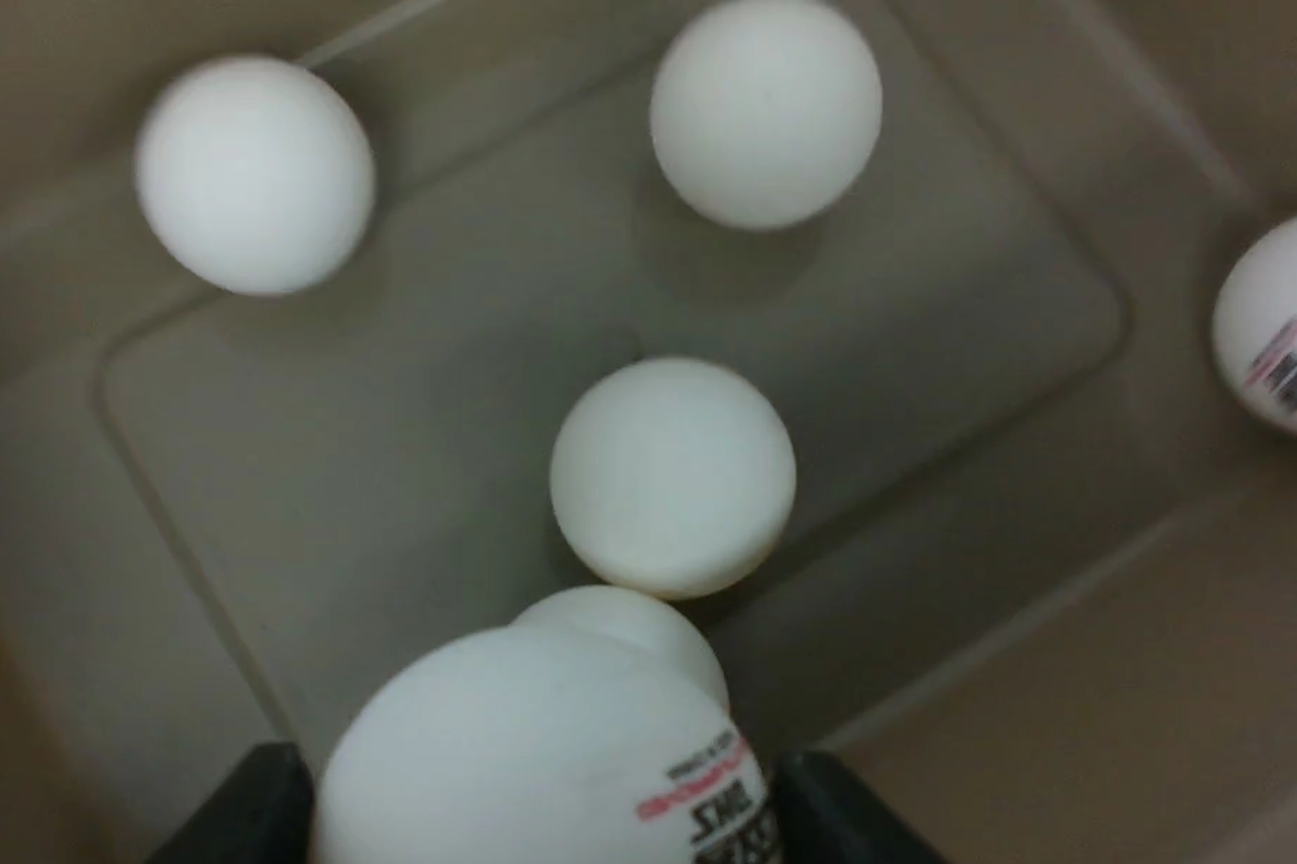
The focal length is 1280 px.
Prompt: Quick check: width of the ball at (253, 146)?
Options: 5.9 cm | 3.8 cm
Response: 3.8 cm

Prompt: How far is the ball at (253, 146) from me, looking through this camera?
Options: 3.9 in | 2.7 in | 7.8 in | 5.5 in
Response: 7.8 in

